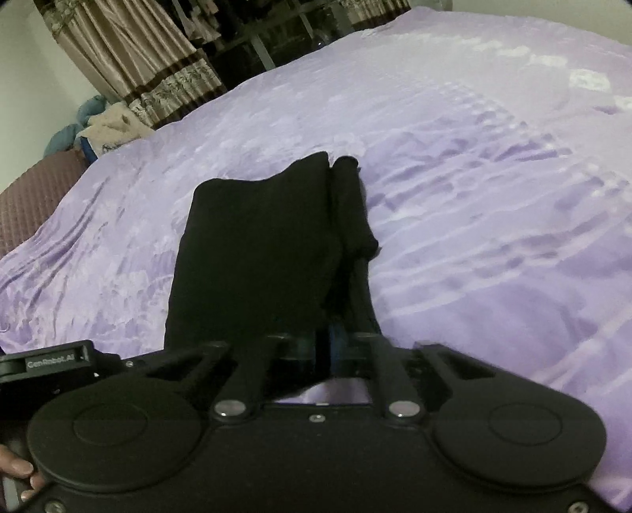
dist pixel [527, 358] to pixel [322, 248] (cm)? 15.0 cm
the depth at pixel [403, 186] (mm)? 259 mm
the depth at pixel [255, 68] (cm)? 306.4 cm
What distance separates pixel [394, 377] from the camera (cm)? 6.9 cm
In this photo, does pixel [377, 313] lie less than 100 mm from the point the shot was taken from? nope
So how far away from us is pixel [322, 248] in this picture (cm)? 20.6 cm
